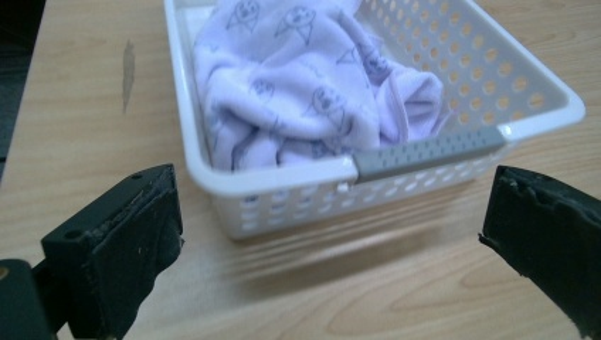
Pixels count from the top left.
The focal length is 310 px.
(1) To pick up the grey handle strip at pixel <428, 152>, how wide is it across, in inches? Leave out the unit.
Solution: 0.5
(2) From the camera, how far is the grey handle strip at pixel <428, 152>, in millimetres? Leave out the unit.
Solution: 132
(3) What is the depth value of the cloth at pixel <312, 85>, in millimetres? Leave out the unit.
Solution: 185
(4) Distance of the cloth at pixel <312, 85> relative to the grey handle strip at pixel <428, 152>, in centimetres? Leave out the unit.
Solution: 8.3
